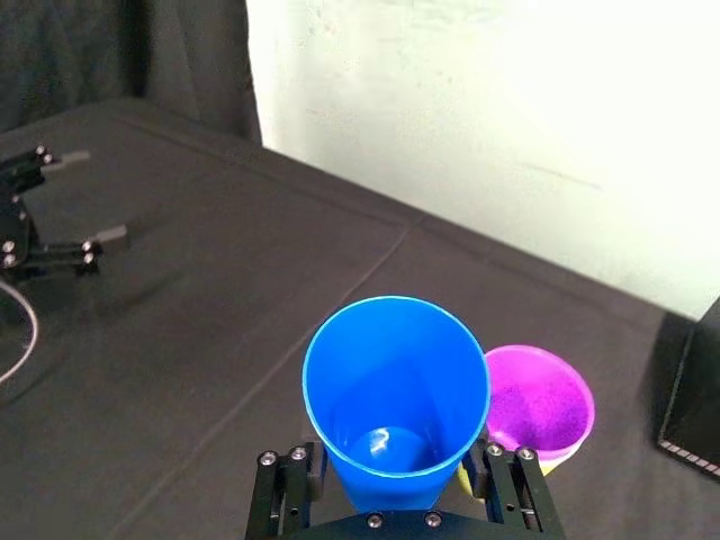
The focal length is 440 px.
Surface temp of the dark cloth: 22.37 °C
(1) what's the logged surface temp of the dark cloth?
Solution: 22.37 °C
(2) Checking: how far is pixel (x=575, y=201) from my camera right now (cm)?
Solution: Close to 67 centimetres.
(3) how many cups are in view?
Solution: There are two cups.
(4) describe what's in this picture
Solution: A black gripper holds a blue cup over a dark cloth-covered surface, with a pink and purple cup just behind it, part of another black gripper at the left and a pale wall at the back.
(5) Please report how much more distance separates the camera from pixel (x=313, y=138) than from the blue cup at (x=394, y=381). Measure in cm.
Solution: It's 75 centimetres deeper.
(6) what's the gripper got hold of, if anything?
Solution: a blue cup
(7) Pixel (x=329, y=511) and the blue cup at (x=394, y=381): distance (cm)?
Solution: About 14 centimetres.
